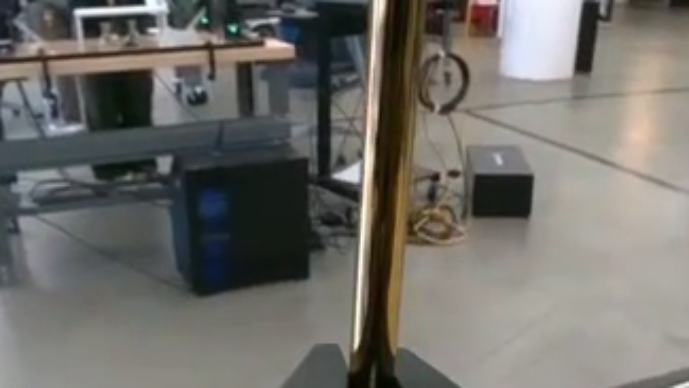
Query: Tell me if the point at [26, 266] is nearer to the camera than 1 metre.
Options: No | Yes
Result: No
Query: Does the gap between the lens and the point at [429, 350] exceed 0.9 metres?
Options: Yes | No
Result: Yes
Query: How far from the camera would you say the tall brass holder at [374, 187] is?
Options: 0.3 metres | 0.1 metres | 0.2 metres
Result: 0.1 metres
